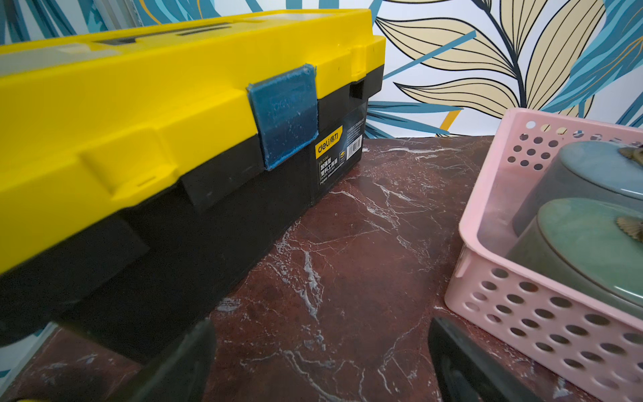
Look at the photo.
> My fingers need to get to the pink basket located at 572,332. Left or right, up or down, forward or back, by how much each?
Right: 6.0 inches, then down: 1.6 inches, then forward: 1.0 inches
